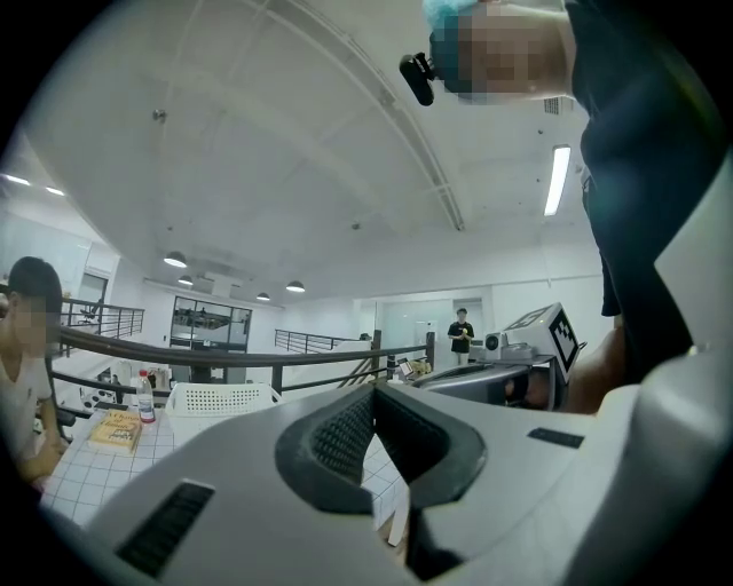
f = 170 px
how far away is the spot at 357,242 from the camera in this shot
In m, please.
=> 4.423 m
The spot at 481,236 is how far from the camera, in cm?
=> 298.5 cm
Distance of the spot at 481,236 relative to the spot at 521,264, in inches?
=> 37.4 in
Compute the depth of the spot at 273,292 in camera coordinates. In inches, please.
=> 257.9 in
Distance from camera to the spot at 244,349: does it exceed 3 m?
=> yes
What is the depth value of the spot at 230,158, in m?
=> 1.846 m
